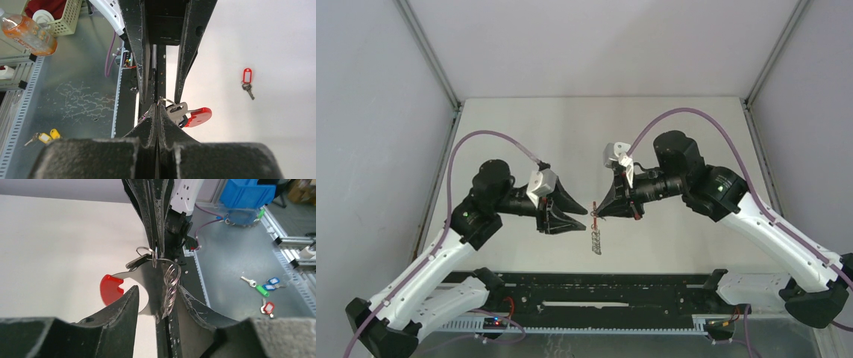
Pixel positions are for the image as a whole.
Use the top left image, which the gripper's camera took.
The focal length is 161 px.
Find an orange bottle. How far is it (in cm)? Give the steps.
Location: (28, 33)
Edge pixels: (19, 43), (33, 20)
Apparent size = sqrt((33 - 19)^2 + (43 - 20)^2) = 27 px
True size ≈ 9.4 cm
Depth = focal length * true size / apparent size = 161 * 9.4 / 27 = 56.1 cm
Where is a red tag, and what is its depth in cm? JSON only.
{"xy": [246, 76], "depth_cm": 47.4}
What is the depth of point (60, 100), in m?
0.557
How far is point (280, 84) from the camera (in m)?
0.457
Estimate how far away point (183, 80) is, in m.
0.159
